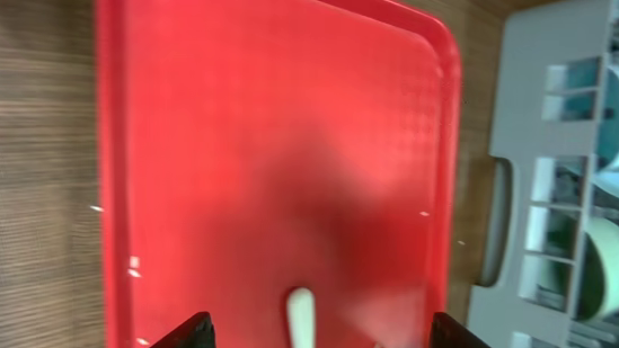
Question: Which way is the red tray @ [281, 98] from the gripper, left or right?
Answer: left

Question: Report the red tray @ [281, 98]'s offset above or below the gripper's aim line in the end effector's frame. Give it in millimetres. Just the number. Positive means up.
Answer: 23

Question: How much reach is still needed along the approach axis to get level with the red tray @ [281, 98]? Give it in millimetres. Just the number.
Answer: 197

